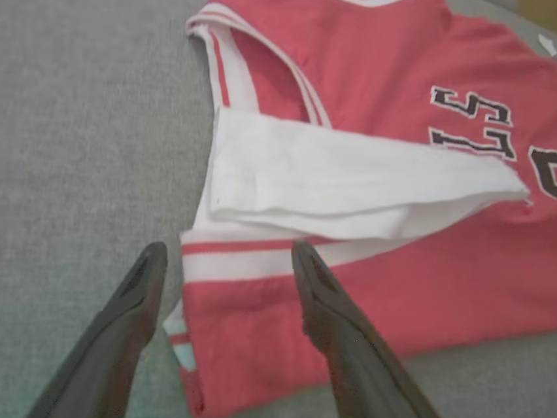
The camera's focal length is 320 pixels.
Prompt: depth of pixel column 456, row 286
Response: Roughly 0.155 meters.

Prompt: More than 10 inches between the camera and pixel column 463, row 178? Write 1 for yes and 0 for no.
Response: 0

